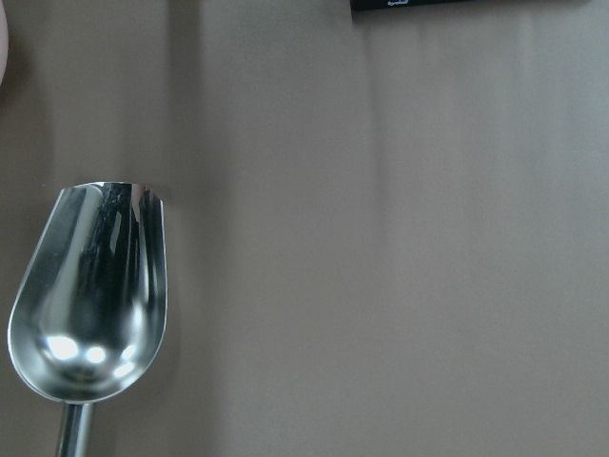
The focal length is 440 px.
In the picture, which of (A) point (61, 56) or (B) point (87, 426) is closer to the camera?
(B) point (87, 426)

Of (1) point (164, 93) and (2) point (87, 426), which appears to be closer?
(2) point (87, 426)

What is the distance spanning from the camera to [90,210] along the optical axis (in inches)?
11.51

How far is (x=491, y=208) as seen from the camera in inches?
13.28

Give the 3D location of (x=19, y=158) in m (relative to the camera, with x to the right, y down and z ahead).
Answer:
(-0.210, -0.050, 0.322)

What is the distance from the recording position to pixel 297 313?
0.328 m

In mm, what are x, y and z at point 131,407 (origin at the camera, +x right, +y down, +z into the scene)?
(-126, 131, 319)

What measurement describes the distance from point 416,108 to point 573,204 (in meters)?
0.143

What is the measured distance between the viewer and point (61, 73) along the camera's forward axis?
32.6 centimetres

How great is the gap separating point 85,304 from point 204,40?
0.207m

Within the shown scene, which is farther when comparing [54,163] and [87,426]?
[54,163]

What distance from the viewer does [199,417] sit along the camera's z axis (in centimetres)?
32.1

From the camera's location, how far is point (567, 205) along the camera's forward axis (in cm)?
34.1

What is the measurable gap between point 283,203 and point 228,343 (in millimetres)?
111

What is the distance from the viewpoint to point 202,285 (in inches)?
12.80

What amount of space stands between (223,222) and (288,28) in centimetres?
15.6

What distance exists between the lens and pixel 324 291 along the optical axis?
329 millimetres

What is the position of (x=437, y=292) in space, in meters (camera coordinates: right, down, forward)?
(0.100, 0.050, 0.333)

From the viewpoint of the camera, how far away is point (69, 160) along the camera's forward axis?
32.4 centimetres

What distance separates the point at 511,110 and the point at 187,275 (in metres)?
0.277

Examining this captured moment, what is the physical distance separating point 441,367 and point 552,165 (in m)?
0.178
